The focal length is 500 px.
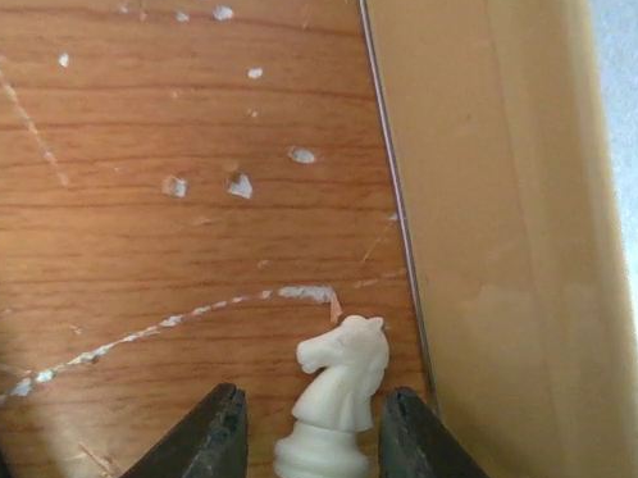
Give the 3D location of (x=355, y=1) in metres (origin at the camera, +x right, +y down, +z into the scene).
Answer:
(0.007, -0.047, 0.100)

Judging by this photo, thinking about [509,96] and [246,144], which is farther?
[246,144]

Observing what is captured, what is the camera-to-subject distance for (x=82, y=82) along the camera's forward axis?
0.301 ft

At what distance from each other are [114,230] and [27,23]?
0.134 feet

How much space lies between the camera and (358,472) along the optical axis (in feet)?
0.308

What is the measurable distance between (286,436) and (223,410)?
0.025m

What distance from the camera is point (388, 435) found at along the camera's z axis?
3.31 inches

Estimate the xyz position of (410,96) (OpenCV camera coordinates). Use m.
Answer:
(0.016, -0.024, 0.086)

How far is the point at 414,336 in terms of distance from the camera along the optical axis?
10.3cm

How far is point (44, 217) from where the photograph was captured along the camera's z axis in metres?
0.091

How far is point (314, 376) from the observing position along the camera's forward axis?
10.0cm

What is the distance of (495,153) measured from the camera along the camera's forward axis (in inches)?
2.41

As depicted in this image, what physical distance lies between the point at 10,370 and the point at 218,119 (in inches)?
2.37

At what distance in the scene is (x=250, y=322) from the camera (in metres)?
0.098

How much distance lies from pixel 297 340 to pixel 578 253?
0.199 feet

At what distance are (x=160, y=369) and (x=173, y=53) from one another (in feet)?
0.197

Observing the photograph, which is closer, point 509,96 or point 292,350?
point 509,96

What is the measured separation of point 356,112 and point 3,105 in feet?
0.216

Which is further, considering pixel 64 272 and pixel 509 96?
pixel 64 272

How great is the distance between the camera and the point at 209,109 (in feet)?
0.314

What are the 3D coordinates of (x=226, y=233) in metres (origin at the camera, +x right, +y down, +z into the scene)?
(-0.018, -0.001, 0.096)
